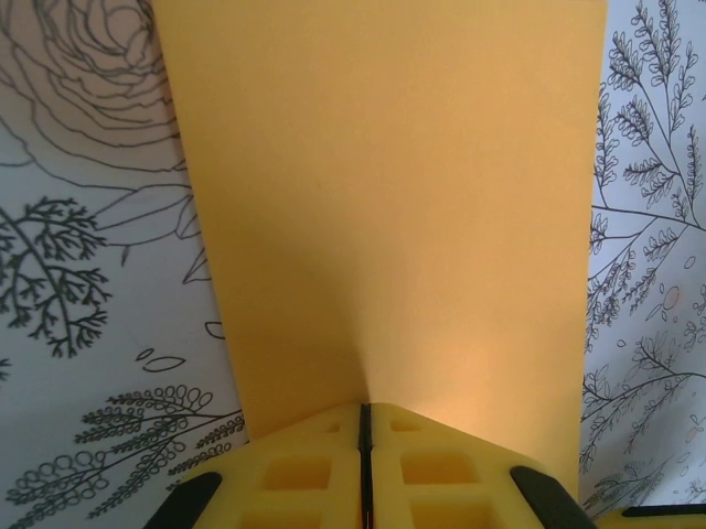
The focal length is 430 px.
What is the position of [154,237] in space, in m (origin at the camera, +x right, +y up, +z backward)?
(-0.030, 0.004, -0.064)

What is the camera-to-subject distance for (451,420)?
10.7 cm

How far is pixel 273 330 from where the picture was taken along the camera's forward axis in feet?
0.256

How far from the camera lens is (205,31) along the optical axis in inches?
2.37

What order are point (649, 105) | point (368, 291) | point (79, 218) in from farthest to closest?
1. point (649, 105)
2. point (368, 291)
3. point (79, 218)

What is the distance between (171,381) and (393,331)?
44 millimetres

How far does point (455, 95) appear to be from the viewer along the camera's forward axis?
0.276 feet

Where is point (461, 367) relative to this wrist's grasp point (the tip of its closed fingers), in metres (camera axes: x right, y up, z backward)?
(0.024, 0.010, -0.010)

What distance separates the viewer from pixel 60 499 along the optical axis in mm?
68

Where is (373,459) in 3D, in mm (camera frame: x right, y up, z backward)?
(3, -30, -67)

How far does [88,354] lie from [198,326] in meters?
0.016

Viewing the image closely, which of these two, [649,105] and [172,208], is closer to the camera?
[172,208]

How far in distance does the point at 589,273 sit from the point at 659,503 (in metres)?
0.151

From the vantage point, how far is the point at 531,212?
102mm

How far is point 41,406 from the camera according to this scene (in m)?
0.063

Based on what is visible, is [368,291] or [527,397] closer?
[368,291]

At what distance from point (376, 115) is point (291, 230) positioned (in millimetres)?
26

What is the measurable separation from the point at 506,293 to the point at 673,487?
177mm

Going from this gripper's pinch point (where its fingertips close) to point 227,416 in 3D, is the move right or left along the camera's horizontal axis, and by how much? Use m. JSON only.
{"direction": "left", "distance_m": 0.025}

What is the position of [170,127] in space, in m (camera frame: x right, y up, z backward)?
(-0.027, 0.020, -0.061)

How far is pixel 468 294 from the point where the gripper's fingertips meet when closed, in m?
0.037

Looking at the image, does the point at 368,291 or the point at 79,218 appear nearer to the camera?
the point at 79,218

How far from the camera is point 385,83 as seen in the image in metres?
0.076

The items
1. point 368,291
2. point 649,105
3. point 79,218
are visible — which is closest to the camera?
point 79,218

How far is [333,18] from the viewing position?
69 millimetres

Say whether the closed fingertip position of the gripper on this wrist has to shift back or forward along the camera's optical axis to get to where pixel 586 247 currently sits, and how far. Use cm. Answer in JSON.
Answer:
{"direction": "forward", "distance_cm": 2.1}
